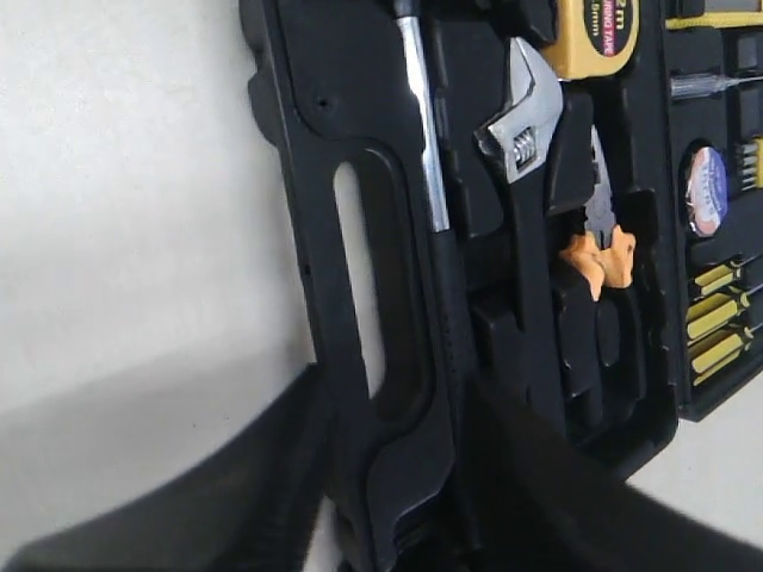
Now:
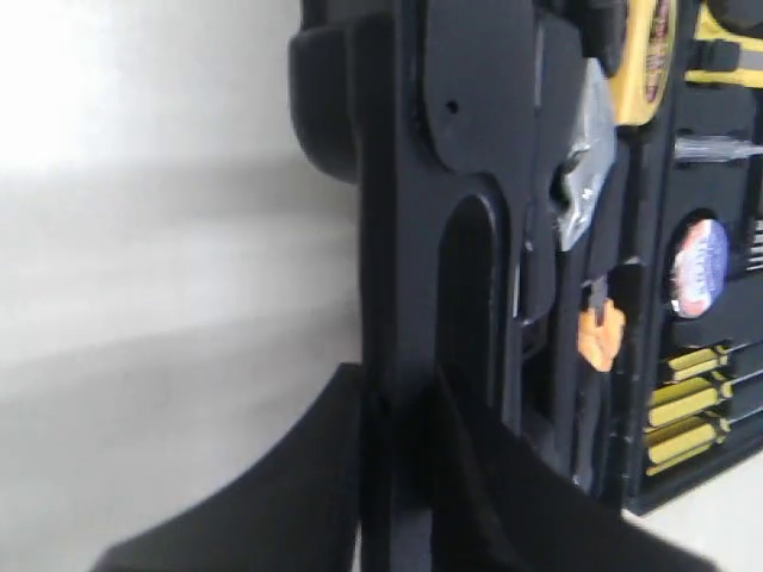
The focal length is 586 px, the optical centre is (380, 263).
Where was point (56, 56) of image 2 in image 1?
[111, 128]
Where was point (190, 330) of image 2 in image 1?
[258, 363]
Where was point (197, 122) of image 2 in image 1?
[240, 169]
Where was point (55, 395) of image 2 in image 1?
[148, 444]
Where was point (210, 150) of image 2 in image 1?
[255, 193]
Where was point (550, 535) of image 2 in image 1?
on the gripper
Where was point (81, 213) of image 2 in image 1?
[151, 270]
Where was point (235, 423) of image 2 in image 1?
hidden
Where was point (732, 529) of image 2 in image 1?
[760, 474]
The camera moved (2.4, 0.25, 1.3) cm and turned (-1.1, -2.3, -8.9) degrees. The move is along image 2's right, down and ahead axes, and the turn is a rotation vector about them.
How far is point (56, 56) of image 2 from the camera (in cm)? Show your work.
Same point in image 1: (111, 128)
Lens distortion: small
Corrected for the turn = (111, 128) rotated by (1.1, 2.3, 8.9) degrees = (162, 81)
Disparity in x = 162 − 56 = 106 px
Pixels from centre = 162 − 380 = -218 px
Depth = (focal length × move right − pixels from centre × move ahead) / disparity = (586 × 2.4 − (-218) × 1.3) / 106 = (1406.4 − (-283.4)) / 106 = 1689.8 / 106 = 15.9 cm
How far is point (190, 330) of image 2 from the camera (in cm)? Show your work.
Same point in image 1: (258, 363)
Lens distortion: small
Corrected for the turn = (258, 363) rotated by (1.1, 2.3, 8.9) degrees = (270, 333)
Disparity in x = 270 − 190 = 80 px
Pixels from centre = 270 − 380 = -110 px
Depth = (focal length × move right − pixels from centre × move ahead) / disparity = (586 × 2.4 − (-110) × 1.3) / 80 = (1406.4 − (-143)) / 80 = 1549.4 / 80 = 19.4 cm
